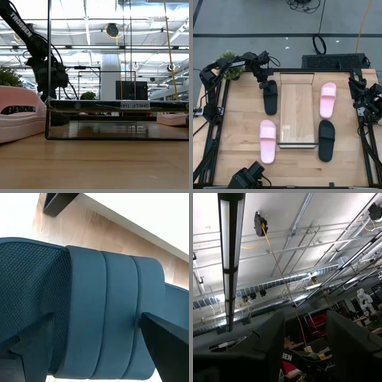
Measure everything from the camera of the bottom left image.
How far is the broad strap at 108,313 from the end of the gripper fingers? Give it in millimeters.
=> 17 mm
